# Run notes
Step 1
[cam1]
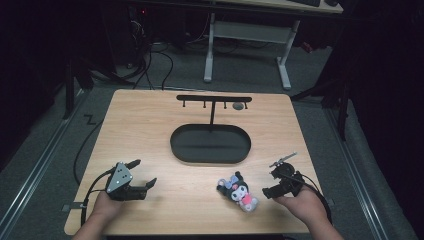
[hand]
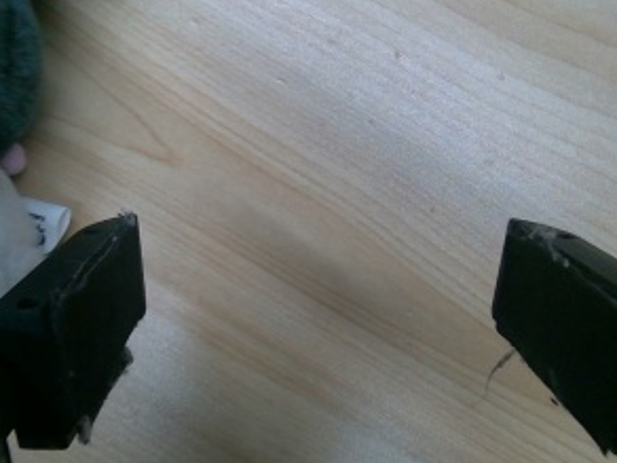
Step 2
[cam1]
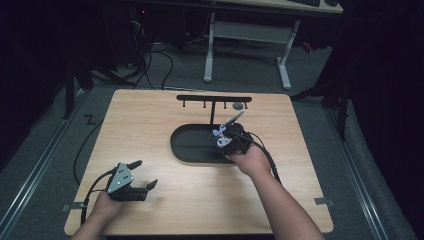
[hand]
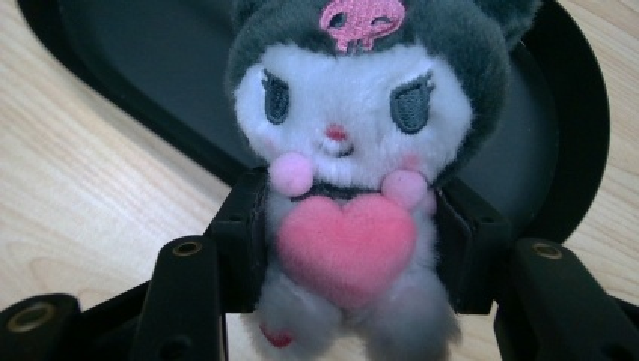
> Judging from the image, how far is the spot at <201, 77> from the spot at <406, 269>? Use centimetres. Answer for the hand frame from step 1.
Somewhere around 8.5 cm.
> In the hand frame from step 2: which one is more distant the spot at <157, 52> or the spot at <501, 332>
The spot at <157, 52> sits farther back.
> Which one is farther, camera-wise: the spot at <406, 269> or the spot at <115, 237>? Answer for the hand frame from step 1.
The spot at <406, 269> is farther.
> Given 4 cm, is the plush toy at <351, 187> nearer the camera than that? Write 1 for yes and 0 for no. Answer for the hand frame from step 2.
0
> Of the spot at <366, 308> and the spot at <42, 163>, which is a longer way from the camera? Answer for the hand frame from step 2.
The spot at <42, 163> lies farther out.
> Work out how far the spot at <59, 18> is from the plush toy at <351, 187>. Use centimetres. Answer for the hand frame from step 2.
Estimated: 20.0 cm.
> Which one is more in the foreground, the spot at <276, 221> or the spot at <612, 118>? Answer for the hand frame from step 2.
That's the spot at <276, 221>.
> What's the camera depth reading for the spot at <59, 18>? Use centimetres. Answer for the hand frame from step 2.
Maybe 17.4 cm.
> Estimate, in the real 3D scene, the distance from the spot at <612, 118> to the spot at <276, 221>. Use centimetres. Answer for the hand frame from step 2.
20.2 cm
